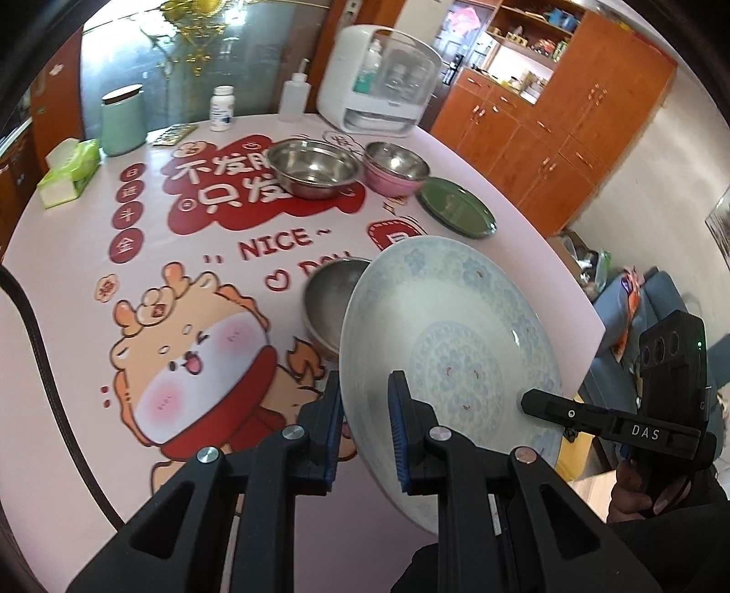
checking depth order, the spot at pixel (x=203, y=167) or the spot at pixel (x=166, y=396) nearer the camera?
the spot at pixel (x=166, y=396)
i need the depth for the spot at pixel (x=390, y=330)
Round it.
roughly 15 cm
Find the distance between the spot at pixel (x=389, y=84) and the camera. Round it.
roughly 53 cm
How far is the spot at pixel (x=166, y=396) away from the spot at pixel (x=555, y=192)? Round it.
roughly 213 cm
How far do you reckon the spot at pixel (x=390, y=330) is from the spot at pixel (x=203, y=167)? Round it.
roughly 45 cm
